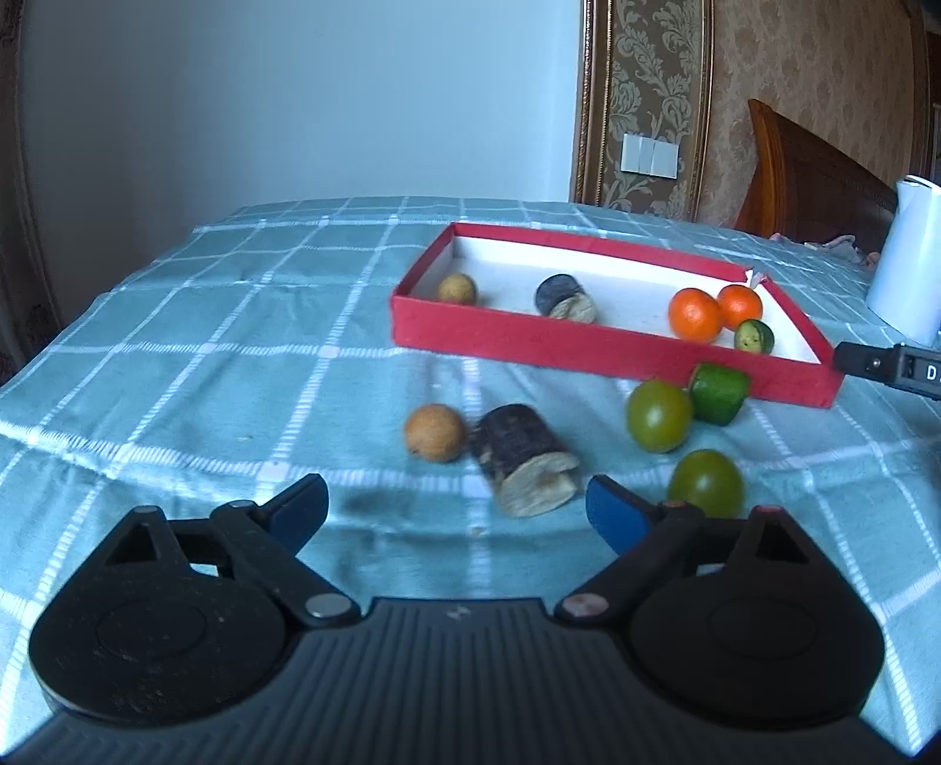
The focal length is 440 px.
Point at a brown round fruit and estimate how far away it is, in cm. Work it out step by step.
Pixel: (456, 288)
Endpoints: (438, 286), (477, 290)
Size in pixels = sqrt((477 - 438)**2 + (290 - 286)**2) = 39 px
Real size ~ 2.6 cm
Distance from the camera = focal length * real size / size in pixels = 440 * 2.6 / 39 = 29.3 cm
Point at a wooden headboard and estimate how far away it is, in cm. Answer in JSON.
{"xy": [808, 192], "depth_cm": 101.2}
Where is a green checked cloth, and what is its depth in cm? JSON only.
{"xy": [243, 365], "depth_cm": 25.3}
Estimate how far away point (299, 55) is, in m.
0.65
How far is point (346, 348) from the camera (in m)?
0.27
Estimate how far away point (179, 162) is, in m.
0.68
